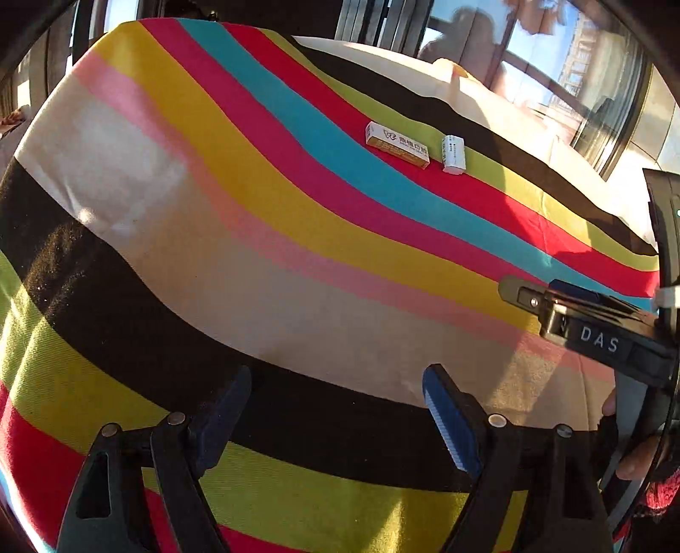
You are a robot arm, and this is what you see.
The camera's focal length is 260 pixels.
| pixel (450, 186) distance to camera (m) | 0.273 |
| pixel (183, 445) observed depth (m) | 0.062 |
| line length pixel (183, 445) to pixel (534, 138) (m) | 0.485 |
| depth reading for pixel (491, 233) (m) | 0.248 |
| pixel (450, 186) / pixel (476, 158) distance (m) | 0.075 |
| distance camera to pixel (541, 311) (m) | 0.124 |
